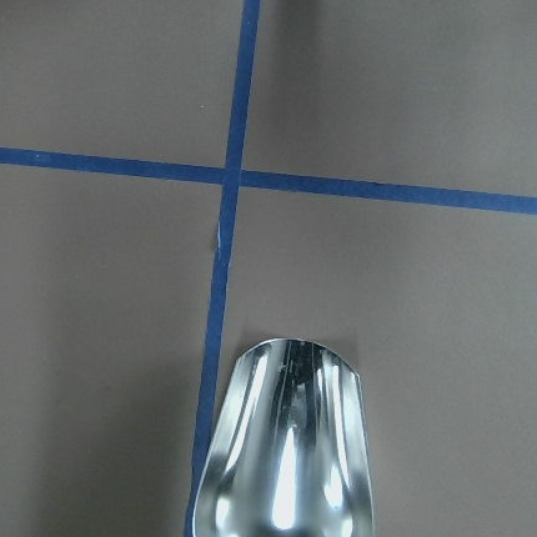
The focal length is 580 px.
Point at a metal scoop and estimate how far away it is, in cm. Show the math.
Position in the image: (284, 498)
Edges: (207, 456), (366, 456)
Size in pixels = 366 - 207 = 159 px
Actual size ≈ 9.1 cm
Depth = focal length × actual size / size in pixels = 580 × 9.1 / 159 = 33.2 cm
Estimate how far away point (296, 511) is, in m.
0.32
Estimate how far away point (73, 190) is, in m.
0.36
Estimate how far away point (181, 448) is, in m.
0.36
